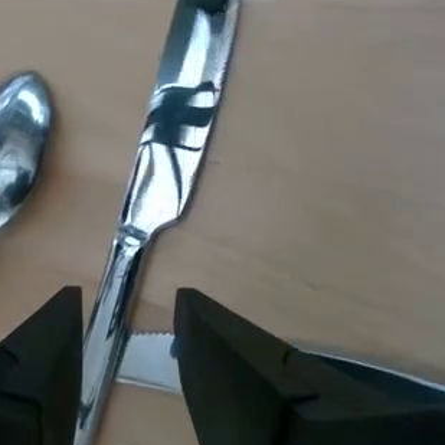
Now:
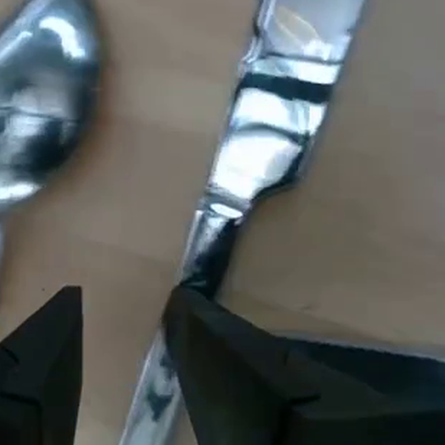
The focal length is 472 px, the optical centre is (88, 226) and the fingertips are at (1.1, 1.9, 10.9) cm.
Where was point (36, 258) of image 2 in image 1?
[5, 277]
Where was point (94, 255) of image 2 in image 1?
[45, 274]
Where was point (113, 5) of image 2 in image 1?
[61, 89]
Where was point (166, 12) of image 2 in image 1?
[97, 95]
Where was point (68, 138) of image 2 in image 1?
[28, 186]
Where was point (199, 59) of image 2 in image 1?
[117, 130]
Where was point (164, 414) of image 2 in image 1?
[86, 422]
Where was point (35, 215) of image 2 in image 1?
[3, 244]
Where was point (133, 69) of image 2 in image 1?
[73, 136]
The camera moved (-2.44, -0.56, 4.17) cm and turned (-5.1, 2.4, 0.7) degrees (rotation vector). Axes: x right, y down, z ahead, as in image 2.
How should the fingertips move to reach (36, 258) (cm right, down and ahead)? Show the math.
Match in image 1: (5, 277)
Lens distortion: small
With the camera's turn undone = (5, 277) rotated by (5.1, -2.4, -0.7) degrees = (-15, 236)
Parallax in x = -15 - 36 = -51 px
Pixels from centre = -15 - 88 = -103 px
Depth = (focal length · move right - pixels from centre · move ahead) / parallax = (472 · (-2.44) - (-103) · 4.17) / (-51) = (-1151.68 - (-429.51)) / (-51) = -722.17 / (-51) = 14.2 cm
Right of the camera = (x - centre x) · depth / focal length = (36 - 88) · 14.2 / 472 = -1.6 cm
Down from the camera = (y - centre y) · depth / focal length = (258 - 226) · 14.2 / 472 = 1.0 cm
Offset = (right, down, depth) - fingertips = (-1.6, 1.0, 14.2) - (1.1, 1.9, 10.9) = (-2.7, -0.9, 3.3) cm
Between the fingers? no
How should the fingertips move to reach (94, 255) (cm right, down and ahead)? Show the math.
Match in image 1: (45, 274)
Lens distortion: small
With the camera's turn undone = (45, 274) rotated by (5.1, -2.4, -0.7) degrees = (26, 233)
Parallax in x = 26 - 94 = -68 px
Pixels from centre = 26 - 88 = -62 px
Depth = (focal length · move right - pixels from centre · move ahead) / parallax = (472 · (-2.44) - (-62) · 4.17) / (-68) = (-1151.68 - (-258.54)) / (-68) = -893.14 / (-68) = 13.1 cm
Right of the camera = (x - centre x) · depth / focal length = (94 - 88) · 13.1 / 472 = 0.2 cm
Down from the camera = (y - centre y) · depth / focal length = (255 - 226) · 13.1 / 472 = 0.8 cm
Offset = (right, down, depth) - fingertips = (0.2, 0.8, 13.1) - (1.1, 1.9, 10.9) = (-0.9, -1.1, 2.2) cm
Between the fingers? no
